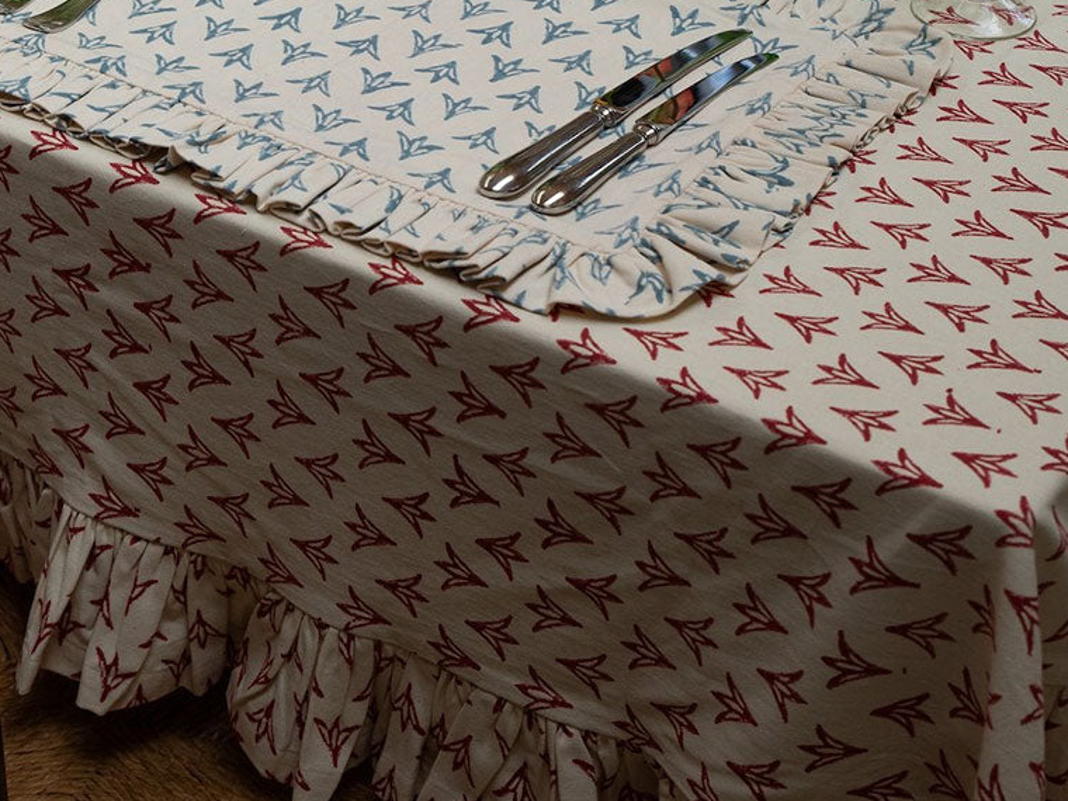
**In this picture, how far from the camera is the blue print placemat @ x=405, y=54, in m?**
1.551 m

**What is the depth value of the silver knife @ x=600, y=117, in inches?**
58.8 in

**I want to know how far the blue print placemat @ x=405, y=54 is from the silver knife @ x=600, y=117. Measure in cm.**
11.2 cm

